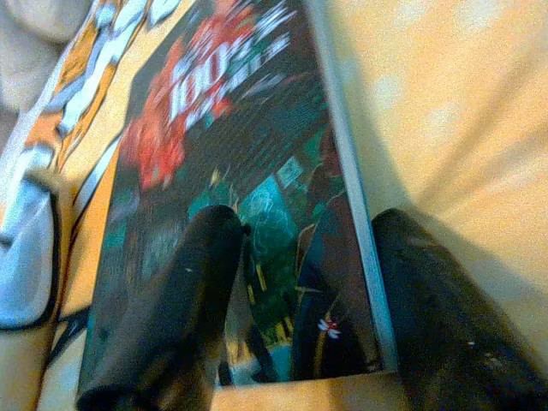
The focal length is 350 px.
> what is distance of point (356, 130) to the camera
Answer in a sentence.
From the viewpoint of this photo, point (356, 130) is 10.5 centimetres away.
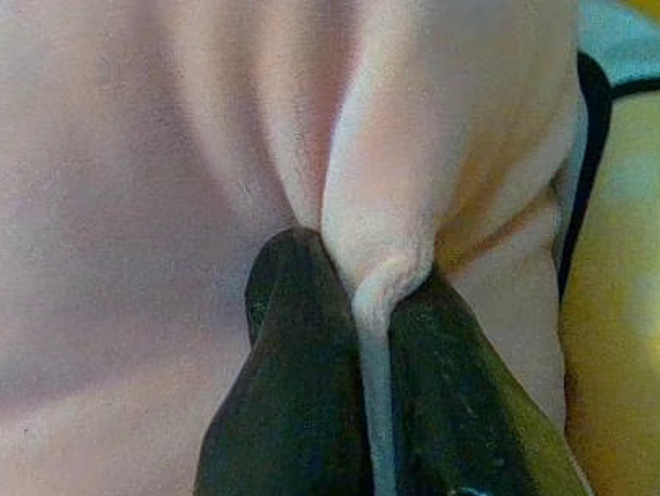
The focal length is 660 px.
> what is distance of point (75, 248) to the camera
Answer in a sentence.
From the viewpoint of this photo, point (75, 248) is 9.3 centimetres away.
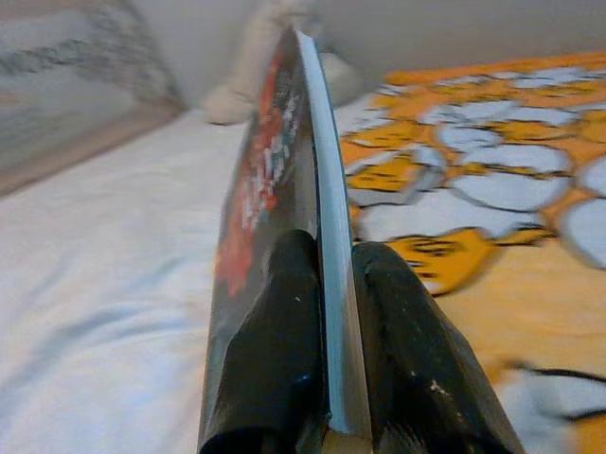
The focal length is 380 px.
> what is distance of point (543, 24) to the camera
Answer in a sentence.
From the viewpoint of this photo, point (543, 24) is 91.4 centimetres away.
